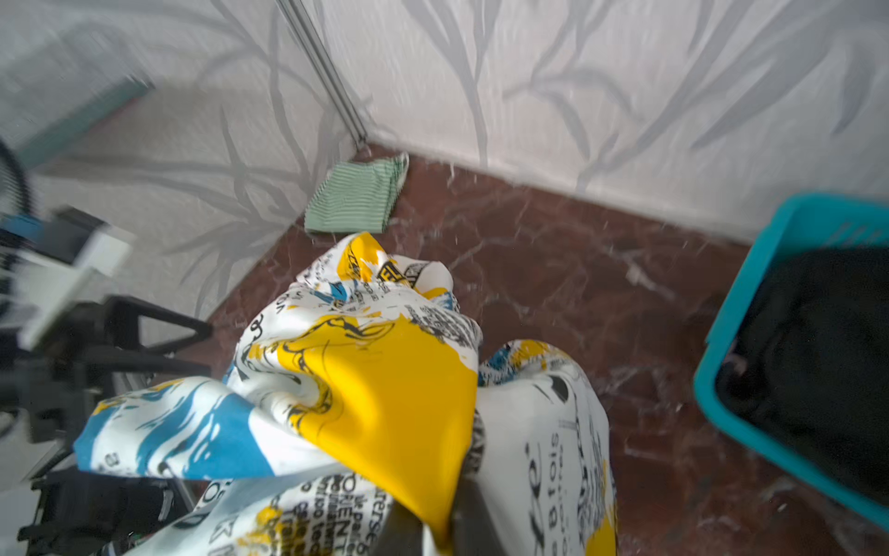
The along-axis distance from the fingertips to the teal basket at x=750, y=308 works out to 0.190 m.
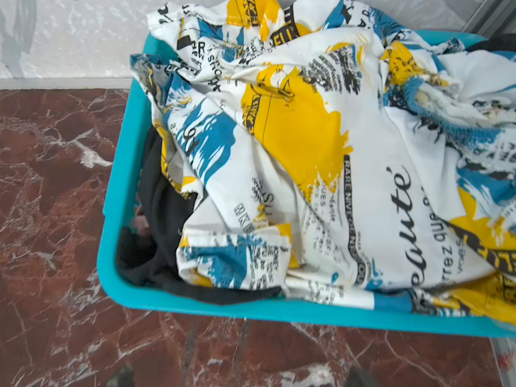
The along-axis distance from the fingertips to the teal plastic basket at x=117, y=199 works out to 0.155 m.
